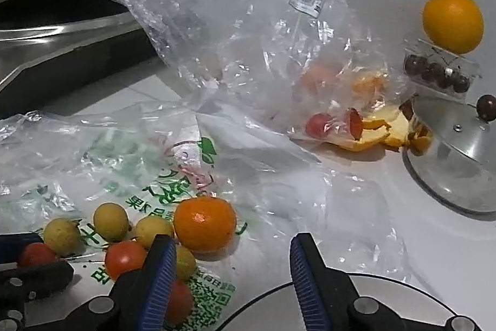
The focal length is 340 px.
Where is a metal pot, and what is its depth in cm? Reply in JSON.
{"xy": [461, 155], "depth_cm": 25.9}
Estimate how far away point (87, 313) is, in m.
0.070
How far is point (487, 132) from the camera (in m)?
0.285
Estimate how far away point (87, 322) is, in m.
0.067
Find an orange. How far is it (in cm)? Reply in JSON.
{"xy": [205, 221], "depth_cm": 20.4}
